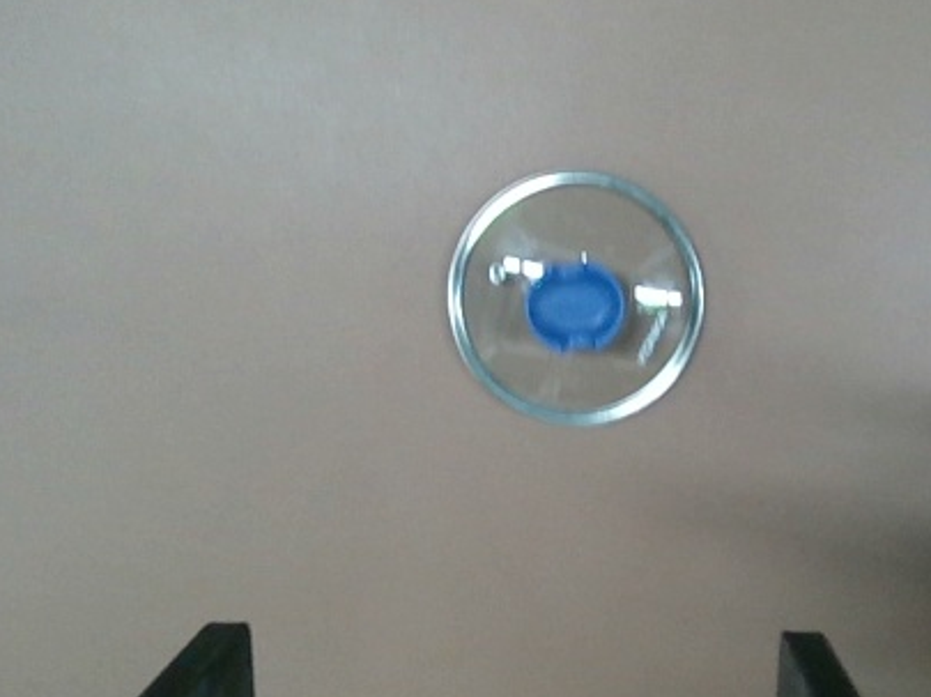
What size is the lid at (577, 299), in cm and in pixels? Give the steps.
Actual size ≈ 17.2 cm
Edges: (449, 299), (702, 299)
Size in the image = 702 − 449 = 253 px
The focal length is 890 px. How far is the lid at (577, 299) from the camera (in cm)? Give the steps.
Distance = focal length × actual size / size in the image = 890 × 17.2 / 253 = 60.5 cm
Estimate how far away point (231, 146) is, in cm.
60.1
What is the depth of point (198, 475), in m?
0.63
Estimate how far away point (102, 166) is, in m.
0.60
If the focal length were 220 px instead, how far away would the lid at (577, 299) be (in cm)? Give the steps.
Distance = focal length × actual size / size in the image = 220 × 17.2 / 253 = 15.0 cm
